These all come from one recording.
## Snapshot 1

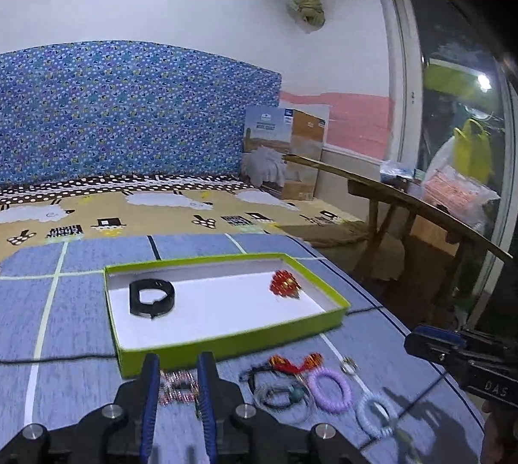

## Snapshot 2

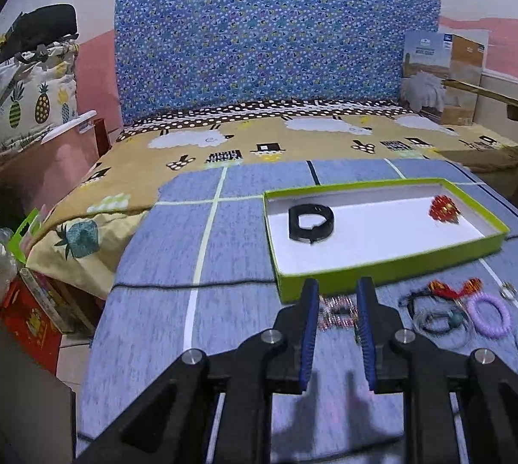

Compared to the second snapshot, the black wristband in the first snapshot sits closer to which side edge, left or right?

left

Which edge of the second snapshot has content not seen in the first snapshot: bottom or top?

bottom

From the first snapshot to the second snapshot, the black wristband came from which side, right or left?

left

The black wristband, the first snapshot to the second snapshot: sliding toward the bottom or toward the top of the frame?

toward the top

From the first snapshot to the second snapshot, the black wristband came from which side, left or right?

left

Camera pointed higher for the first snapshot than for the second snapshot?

yes

